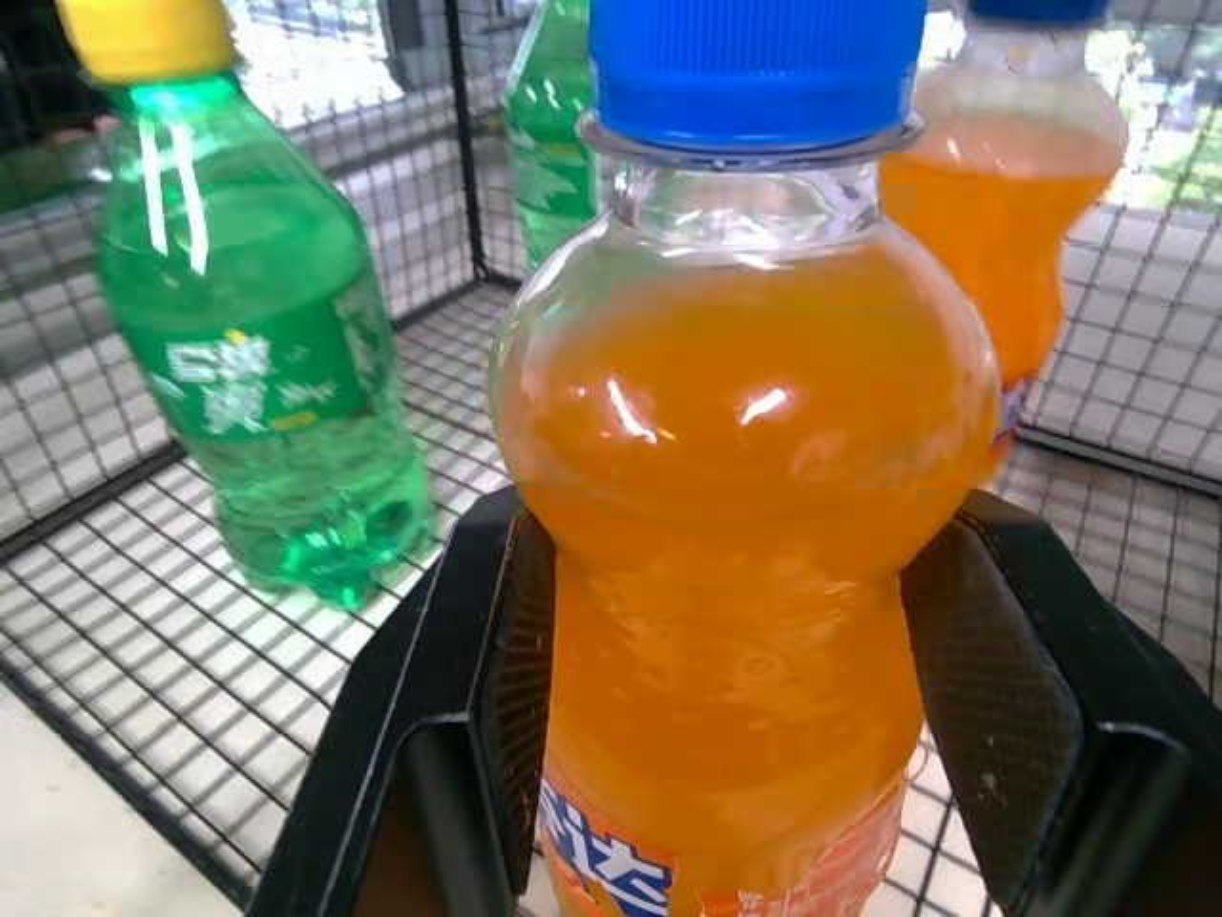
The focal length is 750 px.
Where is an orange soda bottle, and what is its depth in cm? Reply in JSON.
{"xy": [745, 386], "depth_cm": 6.8}
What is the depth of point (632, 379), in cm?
7.0
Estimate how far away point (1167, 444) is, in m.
0.299
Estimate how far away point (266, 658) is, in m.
0.226
